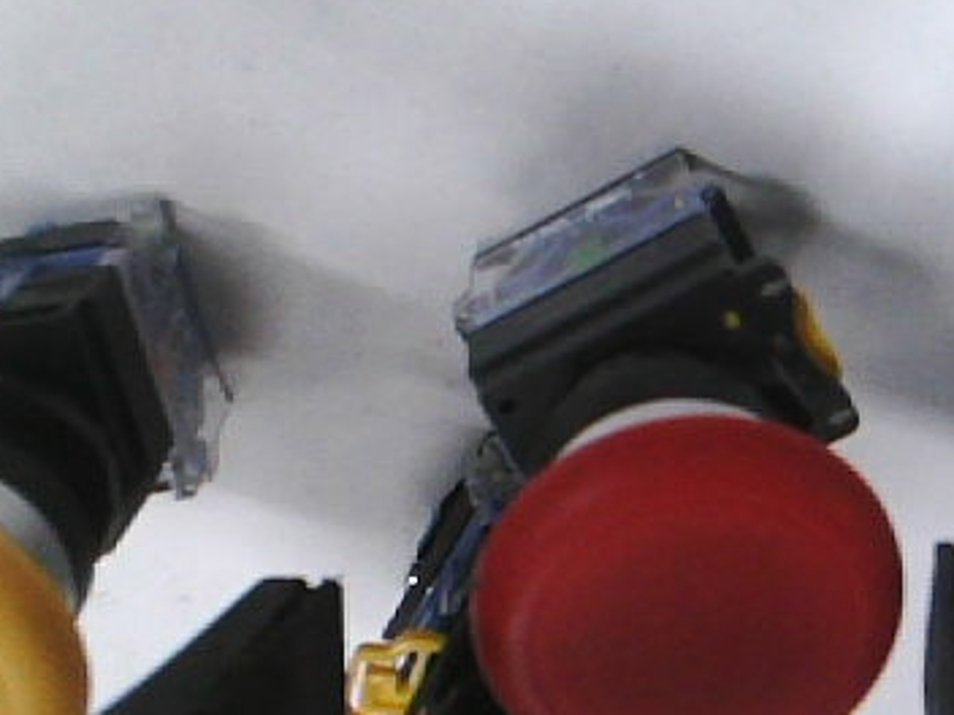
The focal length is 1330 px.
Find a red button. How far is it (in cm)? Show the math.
Position in the image: (689, 594)
Opposite edges: (475, 601), (901, 601)
Span in the image = 901 − 475 = 426 px
True span ≈ 3.8 cm
Depth = focal length × true span ÷ span in the image = 1330 × 3.8 ÷ 426 = 11.9 cm
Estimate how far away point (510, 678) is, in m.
0.118
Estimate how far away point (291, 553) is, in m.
0.201
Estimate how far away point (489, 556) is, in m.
0.117
